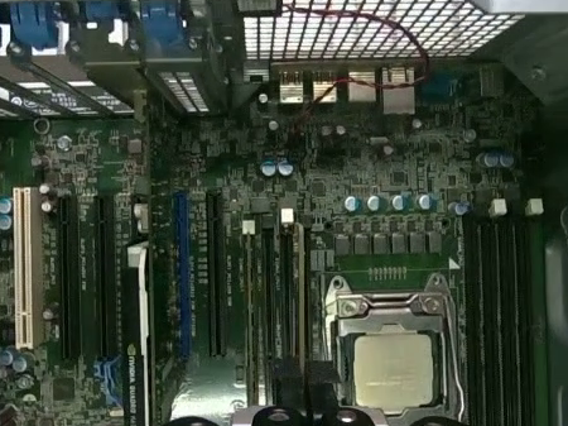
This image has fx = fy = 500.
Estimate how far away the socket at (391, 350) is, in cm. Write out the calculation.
Physical size ≈ 7.2 cm
Opposite edges: (328, 356), (456, 345)
Apparent size = √((456 - 328)² + (356 - 345)²) = 128 px
Distance from the camera = focal length · physical size / apparent size = 500 · 7.2 / 128 = 28.1 cm
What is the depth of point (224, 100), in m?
0.26
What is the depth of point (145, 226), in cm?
22.1
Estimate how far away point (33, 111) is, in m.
0.26
